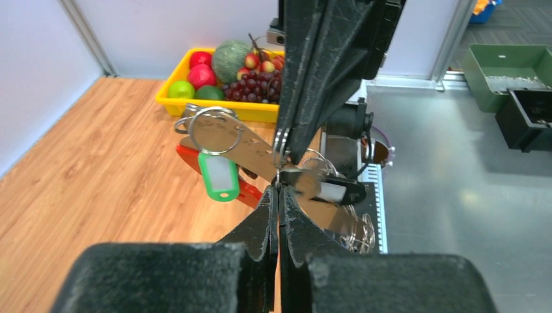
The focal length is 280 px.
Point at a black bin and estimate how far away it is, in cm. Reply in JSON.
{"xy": [524, 117], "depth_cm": 55.5}
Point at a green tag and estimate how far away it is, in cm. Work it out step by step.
Pixel: (219, 169)
Edge pixels: (203, 179), (236, 172)
Size in pixels = sqrt((236 - 203)**2 + (179 - 172)**2) = 34 px
True size ~ 1.7 cm
Distance from the camera = focal length * true size / size in pixels = 280 * 1.7 / 34 = 14.0 cm
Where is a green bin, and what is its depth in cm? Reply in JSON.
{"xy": [500, 66], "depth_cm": 77.0}
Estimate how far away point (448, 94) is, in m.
0.729
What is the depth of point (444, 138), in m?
0.633
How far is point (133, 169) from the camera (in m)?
0.629
